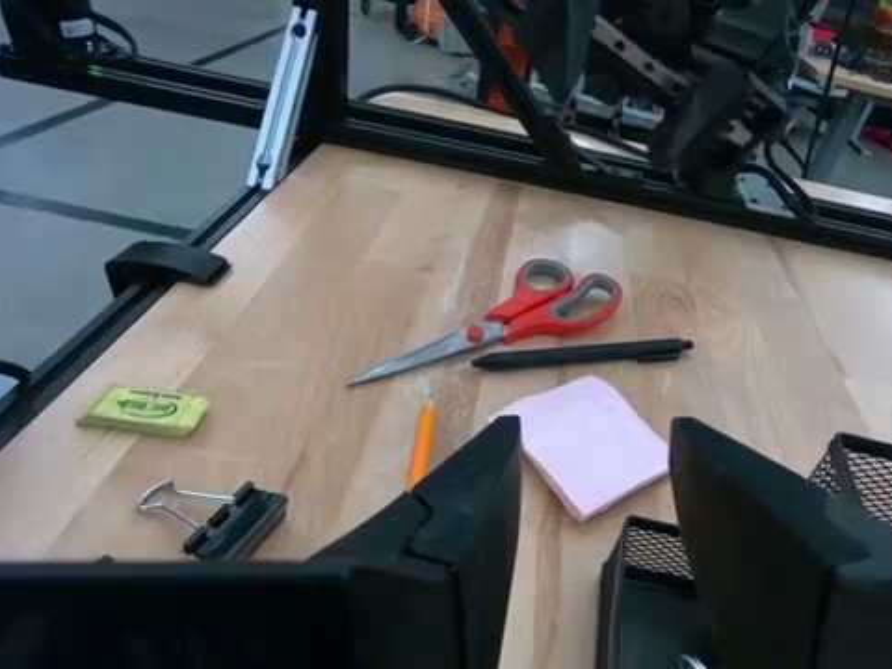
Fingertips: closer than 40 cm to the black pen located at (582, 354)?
yes

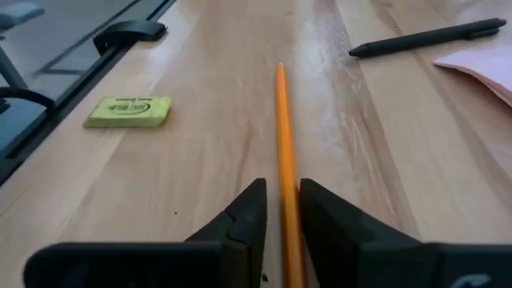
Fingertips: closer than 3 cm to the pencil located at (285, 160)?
yes

